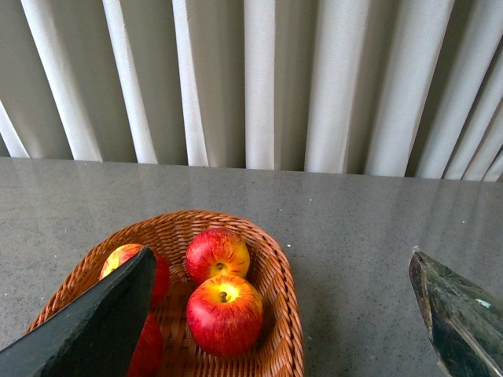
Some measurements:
> camera to the apple seen at x=224, y=306 distance pls
approx. 10.8 inches
> how wide would u say the apple seen at x=224, y=306 is
approx. 2.7 inches
